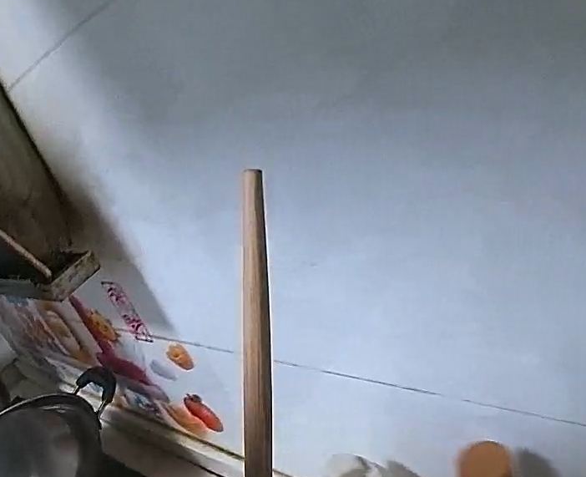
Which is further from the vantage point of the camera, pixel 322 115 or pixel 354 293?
pixel 354 293

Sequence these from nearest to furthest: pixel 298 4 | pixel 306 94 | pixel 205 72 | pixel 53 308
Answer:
pixel 298 4, pixel 306 94, pixel 205 72, pixel 53 308

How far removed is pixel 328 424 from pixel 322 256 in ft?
0.578

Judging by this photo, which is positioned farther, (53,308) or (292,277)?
(53,308)

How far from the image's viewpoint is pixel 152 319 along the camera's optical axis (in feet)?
1.640

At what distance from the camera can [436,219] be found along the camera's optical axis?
0.245 meters

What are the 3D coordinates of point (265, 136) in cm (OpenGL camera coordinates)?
(-1.5, 5.6, -28.0)

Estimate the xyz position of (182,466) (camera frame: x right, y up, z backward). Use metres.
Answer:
(-0.153, -0.310, -0.648)

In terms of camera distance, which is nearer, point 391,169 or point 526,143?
point 526,143

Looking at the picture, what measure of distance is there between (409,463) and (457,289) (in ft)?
0.603

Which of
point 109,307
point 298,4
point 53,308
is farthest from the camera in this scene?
point 53,308

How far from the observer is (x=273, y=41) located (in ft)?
0.792

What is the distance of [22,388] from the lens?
101.0 cm

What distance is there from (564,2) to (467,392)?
0.227m

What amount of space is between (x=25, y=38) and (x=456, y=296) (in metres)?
0.364

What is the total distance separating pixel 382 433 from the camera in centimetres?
37.1

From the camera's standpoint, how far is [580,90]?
170 millimetres

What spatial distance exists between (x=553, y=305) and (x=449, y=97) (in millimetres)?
108

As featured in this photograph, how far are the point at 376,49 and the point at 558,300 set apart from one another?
140mm

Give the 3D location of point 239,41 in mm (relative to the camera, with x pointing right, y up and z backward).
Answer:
(-26, 103, -252)

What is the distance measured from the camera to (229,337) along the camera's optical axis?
427 mm

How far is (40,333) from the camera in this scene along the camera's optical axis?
81.6cm

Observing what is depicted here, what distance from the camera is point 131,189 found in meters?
0.387
